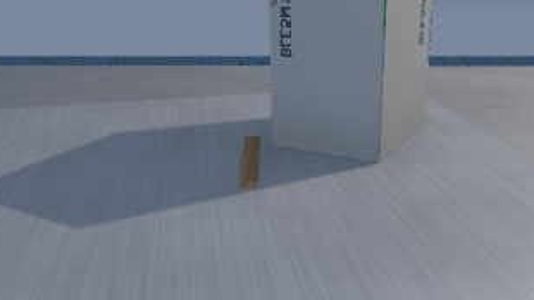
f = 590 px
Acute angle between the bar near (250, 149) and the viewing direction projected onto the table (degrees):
1 degree
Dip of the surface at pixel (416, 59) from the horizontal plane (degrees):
90 degrees
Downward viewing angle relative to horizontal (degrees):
19 degrees
